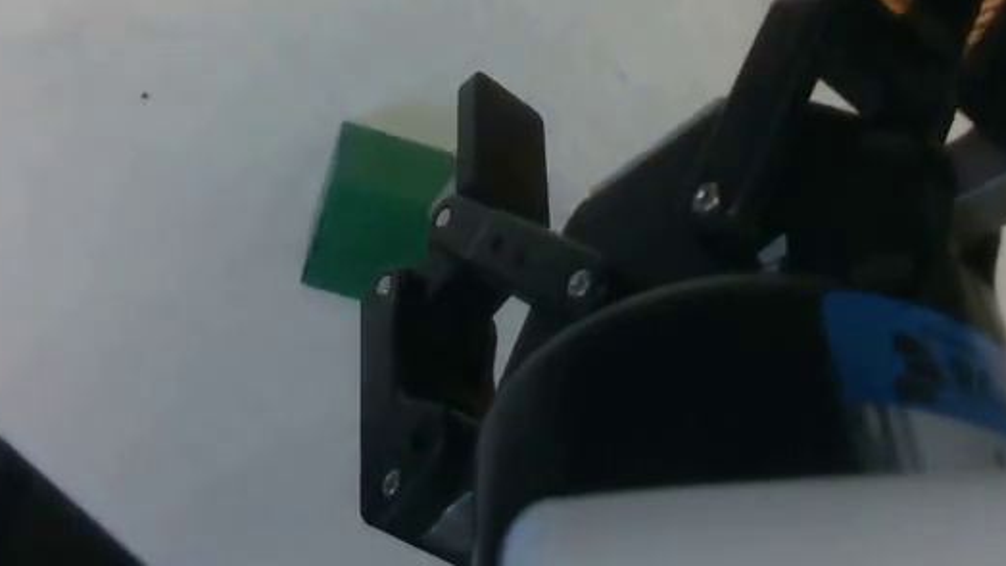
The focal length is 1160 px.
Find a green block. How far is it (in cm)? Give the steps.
Location: (383, 183)
Endpoints: (355, 297), (400, 138)
Size in the image = √((400 − 355)² + (297 − 138)²) = 165 px
Physical size ≈ 6.6 cm
Distance from the camera = focal length × physical size ÷ size in the image = 1160 × 6.6 ÷ 165 = 46.4 cm
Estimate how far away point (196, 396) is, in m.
0.524
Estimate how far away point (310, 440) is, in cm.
53.5
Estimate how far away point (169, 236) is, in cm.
48.9
